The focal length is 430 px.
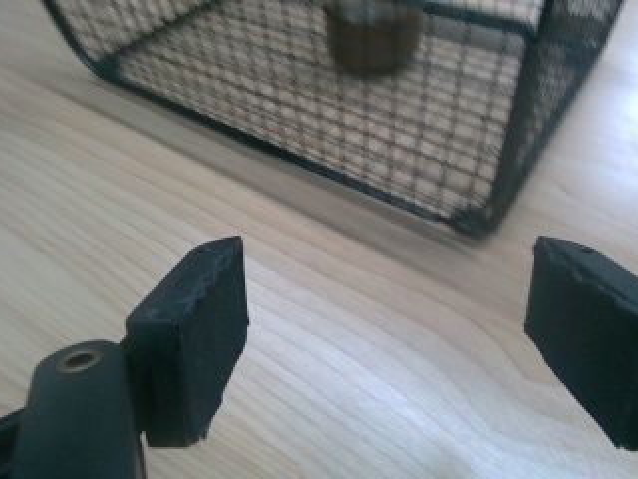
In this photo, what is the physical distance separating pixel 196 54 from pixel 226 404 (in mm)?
281

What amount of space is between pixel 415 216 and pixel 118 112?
0.221m

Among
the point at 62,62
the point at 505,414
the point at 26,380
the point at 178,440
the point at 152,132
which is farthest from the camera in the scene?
the point at 62,62

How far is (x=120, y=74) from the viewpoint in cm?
33.6

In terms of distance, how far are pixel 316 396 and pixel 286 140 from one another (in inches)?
6.24

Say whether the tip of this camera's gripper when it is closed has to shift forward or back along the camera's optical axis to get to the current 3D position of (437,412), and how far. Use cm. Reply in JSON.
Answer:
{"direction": "forward", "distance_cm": 4.6}

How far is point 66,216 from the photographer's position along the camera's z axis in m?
0.247

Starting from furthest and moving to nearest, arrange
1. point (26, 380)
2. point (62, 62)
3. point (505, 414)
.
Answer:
point (62, 62), point (26, 380), point (505, 414)

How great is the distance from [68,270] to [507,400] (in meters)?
0.209

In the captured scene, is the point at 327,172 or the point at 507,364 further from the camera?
the point at 327,172

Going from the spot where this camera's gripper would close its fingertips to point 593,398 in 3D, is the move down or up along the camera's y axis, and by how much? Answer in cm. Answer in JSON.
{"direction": "down", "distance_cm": 2.2}

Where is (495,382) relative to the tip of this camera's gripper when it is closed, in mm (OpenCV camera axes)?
(51, 49, 50)

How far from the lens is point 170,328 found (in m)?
0.066

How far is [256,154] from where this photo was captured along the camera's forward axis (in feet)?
0.866

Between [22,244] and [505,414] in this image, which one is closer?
[505,414]

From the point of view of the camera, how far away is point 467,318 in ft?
0.591

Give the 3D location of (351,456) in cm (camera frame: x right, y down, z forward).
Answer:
(1.2, 7.6, 15.2)

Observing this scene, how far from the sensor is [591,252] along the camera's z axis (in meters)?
0.083

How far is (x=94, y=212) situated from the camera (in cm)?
24.6

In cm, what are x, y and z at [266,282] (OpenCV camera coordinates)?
(-2.4, 2.0, 20.4)

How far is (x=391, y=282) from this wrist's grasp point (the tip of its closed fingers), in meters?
0.087

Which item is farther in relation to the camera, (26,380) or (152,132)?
(152,132)

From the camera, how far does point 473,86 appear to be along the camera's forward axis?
283mm

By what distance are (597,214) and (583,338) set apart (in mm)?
161

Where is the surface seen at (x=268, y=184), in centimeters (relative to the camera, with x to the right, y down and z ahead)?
(-2.8, -3.1, 24.6)

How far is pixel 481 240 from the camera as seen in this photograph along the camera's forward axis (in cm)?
20.5

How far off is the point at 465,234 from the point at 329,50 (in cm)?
18.6
